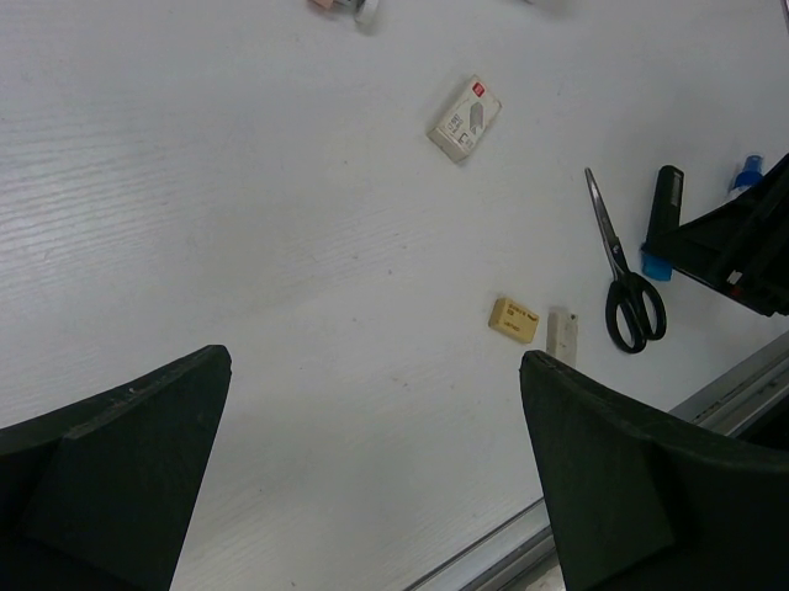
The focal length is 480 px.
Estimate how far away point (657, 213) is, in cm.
41.9
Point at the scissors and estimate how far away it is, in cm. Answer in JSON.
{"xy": [631, 292], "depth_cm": 39.7}
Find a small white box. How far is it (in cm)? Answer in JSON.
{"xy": [464, 123], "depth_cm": 32.4}
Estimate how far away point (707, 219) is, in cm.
36.3
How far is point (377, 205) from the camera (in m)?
0.31
